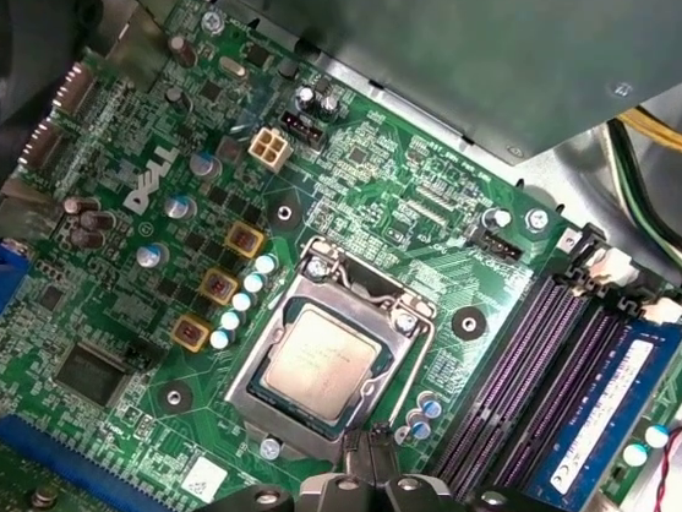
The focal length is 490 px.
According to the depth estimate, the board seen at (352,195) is 17 cm from the camera.
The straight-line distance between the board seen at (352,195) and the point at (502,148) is 6 cm.
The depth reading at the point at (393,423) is 17 cm.
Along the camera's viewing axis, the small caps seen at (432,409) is 17 cm out.
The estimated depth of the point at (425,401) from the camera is 17 cm.
